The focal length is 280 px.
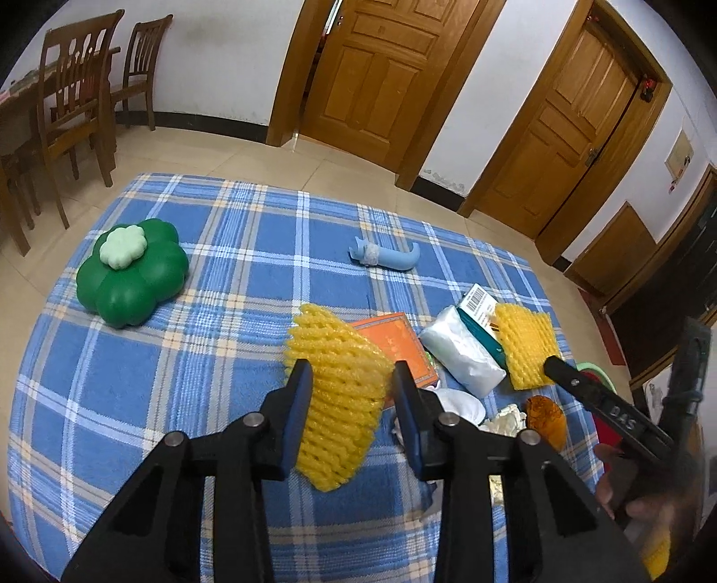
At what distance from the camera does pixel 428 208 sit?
157.4 centimetres

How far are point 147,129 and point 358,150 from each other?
1.625 meters

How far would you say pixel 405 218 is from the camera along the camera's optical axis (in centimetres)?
31.8

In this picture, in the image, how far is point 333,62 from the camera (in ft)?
4.266

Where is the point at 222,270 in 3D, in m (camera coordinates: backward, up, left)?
(-0.193, 0.020, 0.102)

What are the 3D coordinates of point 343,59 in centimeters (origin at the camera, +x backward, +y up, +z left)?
(-127.8, 151.5, 7.2)

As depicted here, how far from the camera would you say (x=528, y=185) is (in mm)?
1634

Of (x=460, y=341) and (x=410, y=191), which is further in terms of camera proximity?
(x=410, y=191)

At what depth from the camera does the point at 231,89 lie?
122.0 cm

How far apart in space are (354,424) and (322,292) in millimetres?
121

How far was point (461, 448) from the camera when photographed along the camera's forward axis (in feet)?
0.206

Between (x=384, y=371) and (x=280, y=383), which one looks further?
(x=280, y=383)

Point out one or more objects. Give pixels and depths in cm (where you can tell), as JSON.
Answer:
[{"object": "white plastic packet", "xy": [461, 358], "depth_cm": 18.6}, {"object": "orange box", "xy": [398, 350], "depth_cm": 13.7}, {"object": "blue tube toy", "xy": [385, 255], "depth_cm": 23.9}, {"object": "yellow foam fruit net", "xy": [345, 395]}, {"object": "blue plaid tablecloth", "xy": [157, 403], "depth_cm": 12.1}, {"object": "green clover-shaped box", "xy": [130, 273], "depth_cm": 13.5}]

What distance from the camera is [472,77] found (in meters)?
1.022

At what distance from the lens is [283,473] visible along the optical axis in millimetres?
63

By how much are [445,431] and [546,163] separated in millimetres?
2187

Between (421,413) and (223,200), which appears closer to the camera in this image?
(421,413)

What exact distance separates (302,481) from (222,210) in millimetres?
235
